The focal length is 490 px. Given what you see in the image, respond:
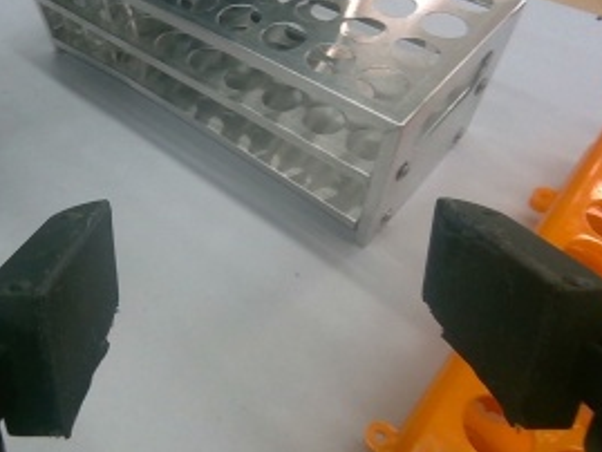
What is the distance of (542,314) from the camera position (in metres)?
0.075

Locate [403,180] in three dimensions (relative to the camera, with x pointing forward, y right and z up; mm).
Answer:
(218, 43, 20)

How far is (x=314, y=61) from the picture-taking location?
191 millimetres

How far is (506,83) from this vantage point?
30.5cm

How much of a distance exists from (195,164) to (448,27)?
133 millimetres

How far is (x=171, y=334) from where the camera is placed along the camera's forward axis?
19.7cm

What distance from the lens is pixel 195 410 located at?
0.588 ft

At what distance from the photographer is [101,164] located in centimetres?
25.0

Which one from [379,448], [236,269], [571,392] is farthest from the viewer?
[236,269]

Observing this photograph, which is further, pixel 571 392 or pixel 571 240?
pixel 571 240

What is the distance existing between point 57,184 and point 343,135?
149 millimetres

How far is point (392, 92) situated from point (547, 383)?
4.95 inches

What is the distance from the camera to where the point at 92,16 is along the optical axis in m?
0.258

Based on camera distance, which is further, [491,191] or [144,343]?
[491,191]

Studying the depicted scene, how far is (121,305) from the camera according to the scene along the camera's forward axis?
7.97 inches

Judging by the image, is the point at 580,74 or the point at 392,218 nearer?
the point at 392,218

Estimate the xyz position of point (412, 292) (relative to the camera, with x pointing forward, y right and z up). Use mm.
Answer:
(217, 47, -29)

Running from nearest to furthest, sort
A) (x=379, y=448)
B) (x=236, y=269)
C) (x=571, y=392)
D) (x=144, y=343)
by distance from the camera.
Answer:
(x=571, y=392) < (x=379, y=448) < (x=144, y=343) < (x=236, y=269)

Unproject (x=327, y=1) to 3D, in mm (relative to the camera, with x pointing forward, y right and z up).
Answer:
(213, 11, 96)

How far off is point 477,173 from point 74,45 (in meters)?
0.246

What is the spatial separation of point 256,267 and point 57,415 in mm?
153

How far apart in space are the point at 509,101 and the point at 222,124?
165mm

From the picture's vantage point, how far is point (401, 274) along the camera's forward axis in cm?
22.3
